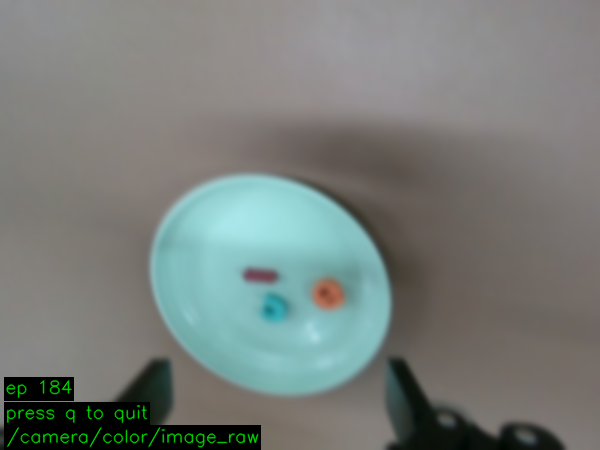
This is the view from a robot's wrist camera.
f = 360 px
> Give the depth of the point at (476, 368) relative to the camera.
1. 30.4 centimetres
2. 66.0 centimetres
1
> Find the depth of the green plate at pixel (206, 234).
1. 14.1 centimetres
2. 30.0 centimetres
2
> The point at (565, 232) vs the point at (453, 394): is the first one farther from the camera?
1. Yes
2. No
2
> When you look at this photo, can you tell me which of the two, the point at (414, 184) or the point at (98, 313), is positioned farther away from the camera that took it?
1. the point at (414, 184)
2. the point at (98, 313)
2
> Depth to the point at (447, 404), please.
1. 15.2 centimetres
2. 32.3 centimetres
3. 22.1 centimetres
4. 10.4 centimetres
2
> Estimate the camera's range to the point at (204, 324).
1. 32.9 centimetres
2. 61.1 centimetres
1
